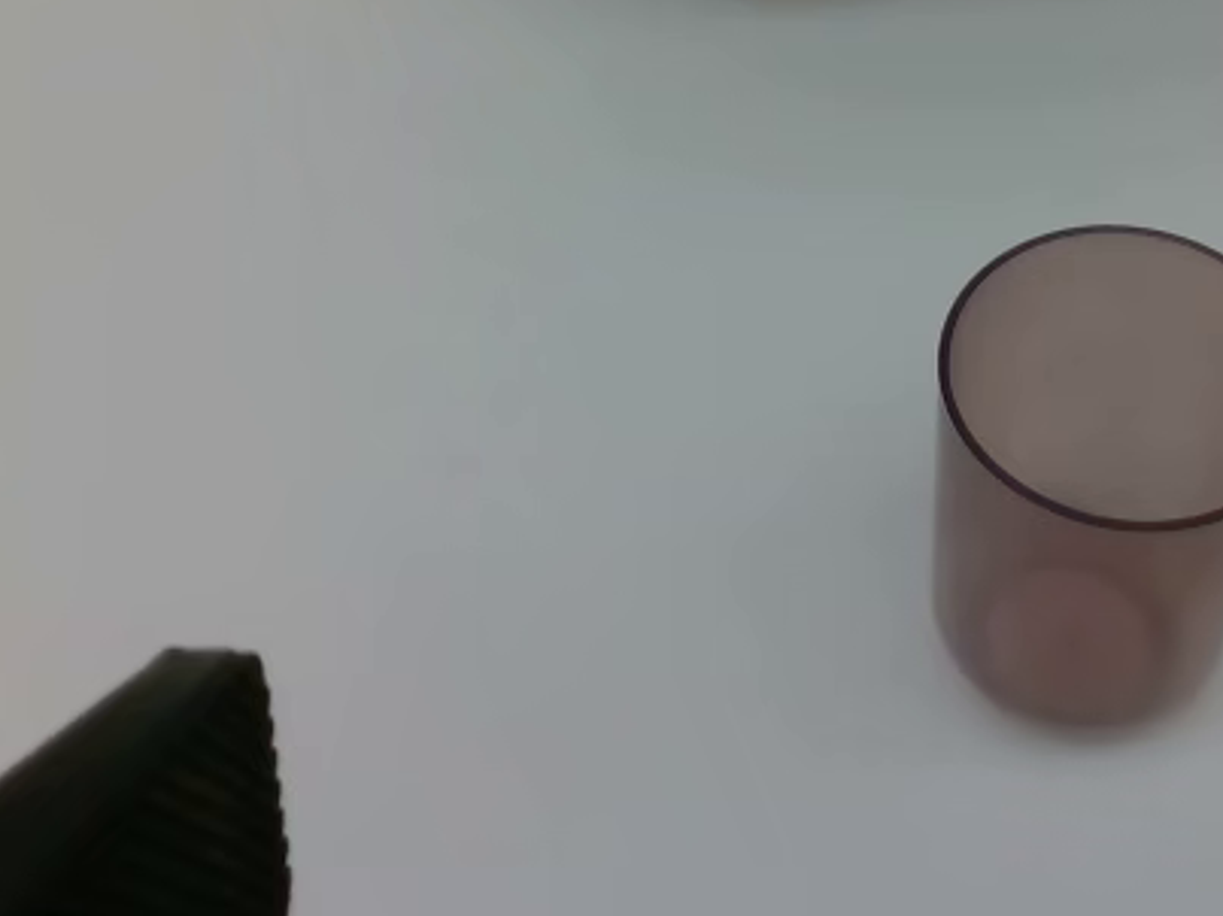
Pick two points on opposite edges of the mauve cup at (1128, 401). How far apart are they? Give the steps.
True size ~ 10.2 cm
Endpoints: (1119, 721), (1133, 227)
Size in pixels = sqrt((1133 - 1119)**2 + (721 - 227)**2) = 494 px
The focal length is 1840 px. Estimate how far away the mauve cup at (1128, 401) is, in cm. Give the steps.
Depth = focal length * true size / size in pixels = 1840 * 10.2 / 494 = 38.0 cm
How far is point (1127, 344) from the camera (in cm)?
37.7
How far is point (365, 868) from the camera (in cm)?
37.3
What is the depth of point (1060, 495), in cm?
39.8
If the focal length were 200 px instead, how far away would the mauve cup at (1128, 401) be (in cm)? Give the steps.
Depth = focal length * true size / size in pixels = 200 * 10.2 / 494 = 4.1 cm
